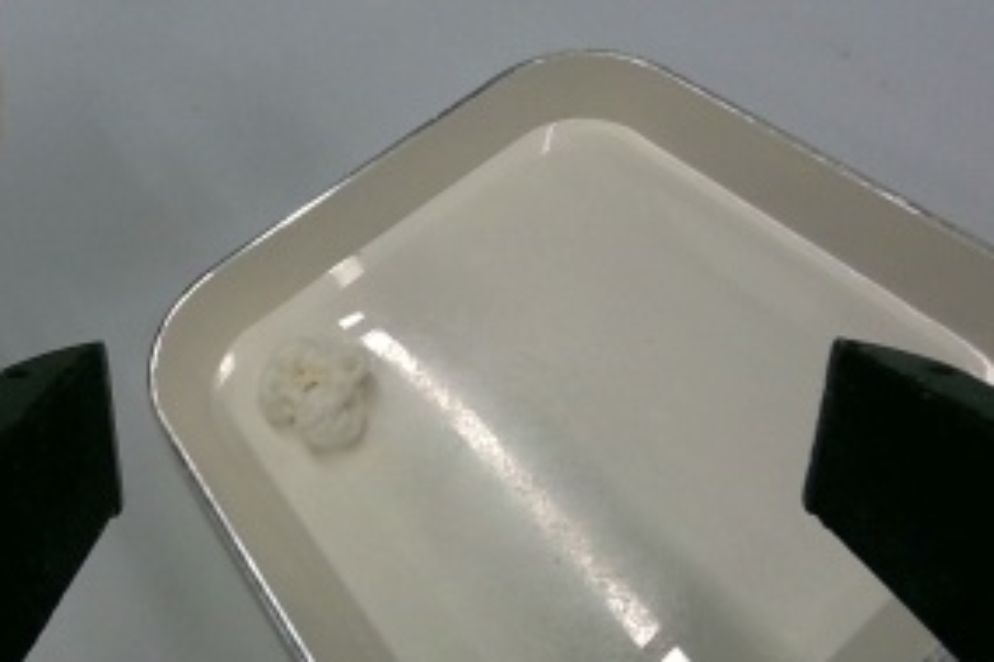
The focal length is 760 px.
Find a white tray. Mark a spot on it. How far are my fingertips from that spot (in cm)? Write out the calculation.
Where the fingertips would meet: pixel (450, 362), depth ≈ 11.2 cm
White tray: pixel (547, 569), depth ≈ 14.6 cm
Ahead = object depth - fingertip depth = 14.6 - 11.2 = 3.4 cm
Right of the fingertips ≈ 2.1 cm
Down from the fingertips ≈ 4.2 cm
Total distance = sqrt(ahead^2 + right^2 + down^2) = sqrt(3.4^2 + 2.1^2 + 4.2^2) = 5.8 cm
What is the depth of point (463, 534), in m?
0.15
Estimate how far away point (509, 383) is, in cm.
17.0
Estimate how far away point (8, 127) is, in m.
0.27
